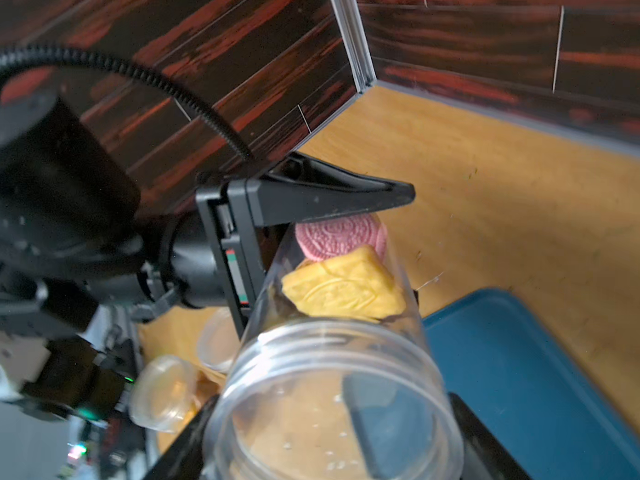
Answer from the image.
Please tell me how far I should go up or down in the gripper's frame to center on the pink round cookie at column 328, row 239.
up by 2.7 cm
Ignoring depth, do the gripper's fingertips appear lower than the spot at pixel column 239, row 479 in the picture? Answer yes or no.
no
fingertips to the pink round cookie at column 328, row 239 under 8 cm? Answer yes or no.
yes
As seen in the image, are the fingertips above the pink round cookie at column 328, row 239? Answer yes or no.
no
